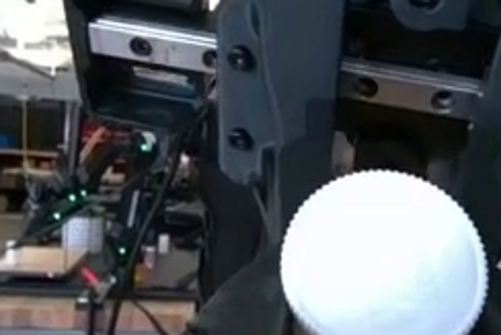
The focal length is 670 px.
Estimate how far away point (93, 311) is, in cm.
151.0
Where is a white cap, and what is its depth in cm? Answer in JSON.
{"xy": [384, 259], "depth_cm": 8.6}
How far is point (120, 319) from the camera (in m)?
1.56
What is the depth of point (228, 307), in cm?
8.0
